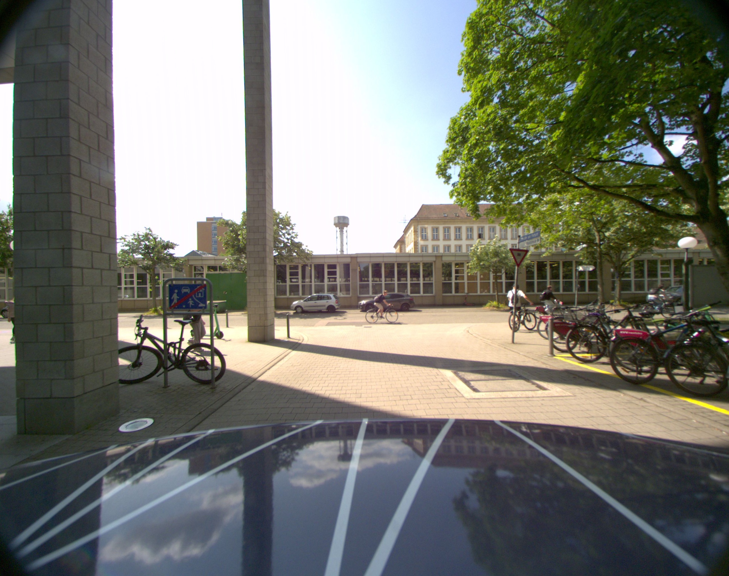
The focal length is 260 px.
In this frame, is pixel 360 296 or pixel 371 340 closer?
pixel 371 340

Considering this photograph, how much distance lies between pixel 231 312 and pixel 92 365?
20.2 metres

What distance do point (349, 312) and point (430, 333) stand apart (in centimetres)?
1025

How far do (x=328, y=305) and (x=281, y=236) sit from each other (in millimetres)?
6150

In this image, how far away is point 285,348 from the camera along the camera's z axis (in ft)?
26.0

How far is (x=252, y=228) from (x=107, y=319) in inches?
214

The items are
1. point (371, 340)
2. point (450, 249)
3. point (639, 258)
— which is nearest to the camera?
point (371, 340)

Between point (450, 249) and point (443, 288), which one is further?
point (450, 249)

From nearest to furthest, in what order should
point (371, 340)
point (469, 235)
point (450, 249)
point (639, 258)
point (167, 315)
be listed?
point (167, 315) → point (371, 340) → point (639, 258) → point (450, 249) → point (469, 235)

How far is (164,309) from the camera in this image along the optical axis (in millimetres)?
4016

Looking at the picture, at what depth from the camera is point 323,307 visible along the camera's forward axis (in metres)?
19.5

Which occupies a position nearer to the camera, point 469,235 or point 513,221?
point 513,221

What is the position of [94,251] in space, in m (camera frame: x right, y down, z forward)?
(-3.16, -0.46, 2.98)

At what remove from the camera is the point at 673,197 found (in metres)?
6.40

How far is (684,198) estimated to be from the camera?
5.88 metres

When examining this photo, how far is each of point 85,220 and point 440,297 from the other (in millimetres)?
22658

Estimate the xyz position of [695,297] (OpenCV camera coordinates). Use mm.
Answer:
(9625, 206, 7469)

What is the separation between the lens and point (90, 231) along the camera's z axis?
9.82 feet

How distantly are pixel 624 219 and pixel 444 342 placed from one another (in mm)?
11805

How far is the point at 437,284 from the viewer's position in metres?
23.2

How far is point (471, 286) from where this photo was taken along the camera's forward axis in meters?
23.8

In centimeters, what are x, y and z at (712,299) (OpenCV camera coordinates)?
(1005, 25, 743)

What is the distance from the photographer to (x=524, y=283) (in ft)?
75.9
